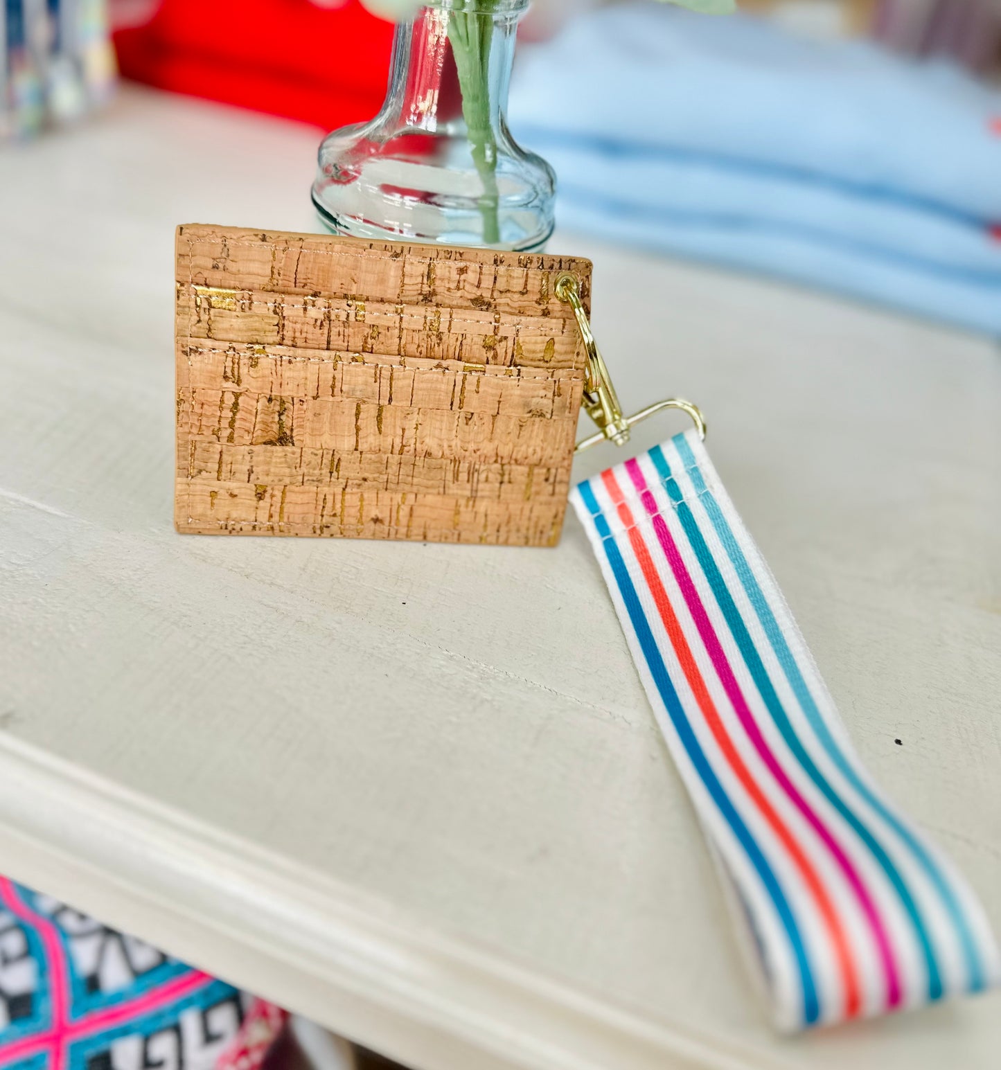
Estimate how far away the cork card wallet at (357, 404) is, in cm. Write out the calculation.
Edges: (176, 378), (585, 378)
Real size ≈ 14.3 cm
Apparent size = 585 − 176 = 409 px
Focal length ≈ 1090 px
Distance from the camera = focal length × real size ÷ apparent size = 1090 × 14.3 ÷ 409 = 38.1 cm
